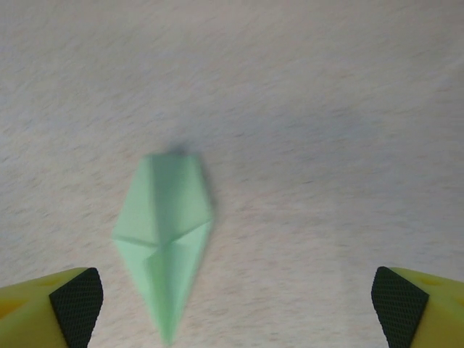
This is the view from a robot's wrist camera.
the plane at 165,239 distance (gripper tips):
236 mm
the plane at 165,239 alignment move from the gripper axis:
left by 77 mm; down by 129 mm
